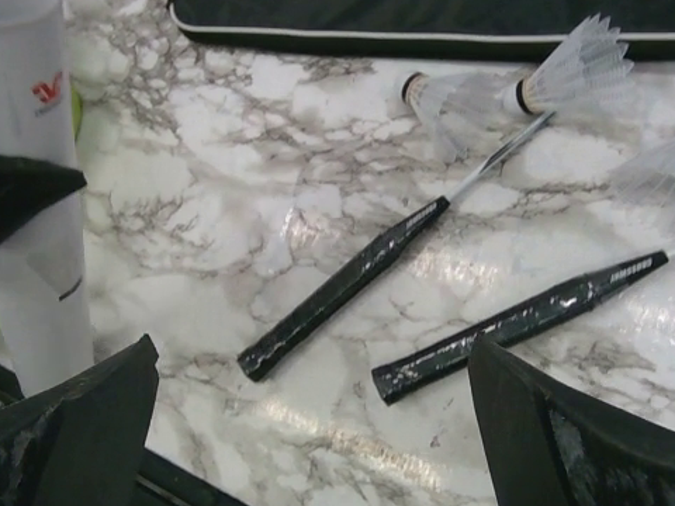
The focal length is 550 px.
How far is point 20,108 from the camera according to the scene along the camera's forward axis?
0.26 m

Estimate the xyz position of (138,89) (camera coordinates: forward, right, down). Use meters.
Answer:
(0.578, -0.207, -0.170)

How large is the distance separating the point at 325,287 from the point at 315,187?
9.3 cm

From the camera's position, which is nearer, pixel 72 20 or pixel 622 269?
pixel 622 269

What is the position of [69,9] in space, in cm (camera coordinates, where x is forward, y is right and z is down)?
(64.6, -31.2, -28.3)

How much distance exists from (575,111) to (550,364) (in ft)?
0.59

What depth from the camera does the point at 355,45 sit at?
469mm

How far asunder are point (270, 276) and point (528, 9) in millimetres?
286

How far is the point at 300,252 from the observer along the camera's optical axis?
46.7 centimetres

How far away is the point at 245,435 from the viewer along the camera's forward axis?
1.500 ft

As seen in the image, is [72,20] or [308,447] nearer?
[308,447]

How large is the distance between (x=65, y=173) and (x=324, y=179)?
0.22 m

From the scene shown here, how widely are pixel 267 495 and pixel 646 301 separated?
0.32 m

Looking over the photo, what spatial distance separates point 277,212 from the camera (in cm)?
48.3

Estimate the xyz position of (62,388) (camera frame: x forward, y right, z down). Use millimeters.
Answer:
(103, -52, 26)

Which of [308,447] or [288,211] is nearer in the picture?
[308,447]

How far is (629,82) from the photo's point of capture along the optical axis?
37.8 cm

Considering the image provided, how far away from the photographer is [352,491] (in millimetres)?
412

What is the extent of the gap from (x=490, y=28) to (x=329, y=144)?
152 mm

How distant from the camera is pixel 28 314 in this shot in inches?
14.04

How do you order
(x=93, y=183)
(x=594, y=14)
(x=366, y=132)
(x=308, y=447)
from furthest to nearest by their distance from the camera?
(x=93, y=183) > (x=366, y=132) > (x=308, y=447) > (x=594, y=14)

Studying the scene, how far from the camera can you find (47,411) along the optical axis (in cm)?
9.2

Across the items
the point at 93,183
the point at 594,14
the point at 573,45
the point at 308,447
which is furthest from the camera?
the point at 93,183
